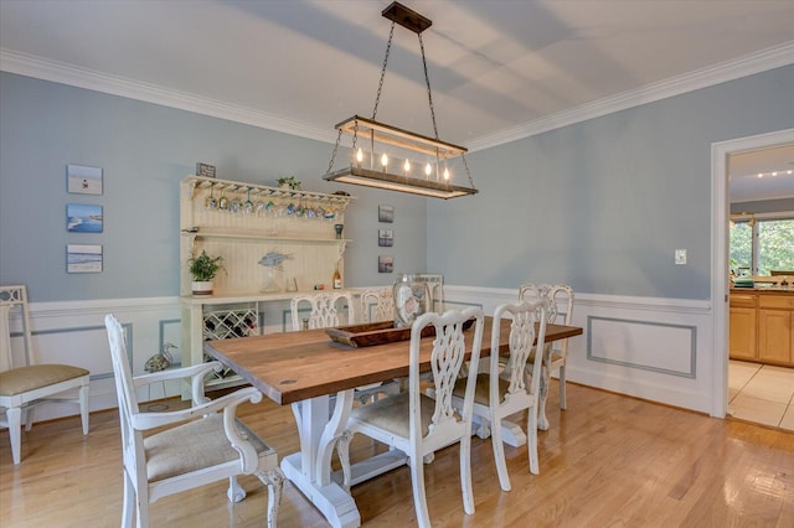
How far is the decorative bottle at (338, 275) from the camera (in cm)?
419.5
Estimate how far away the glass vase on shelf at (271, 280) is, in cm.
372.2
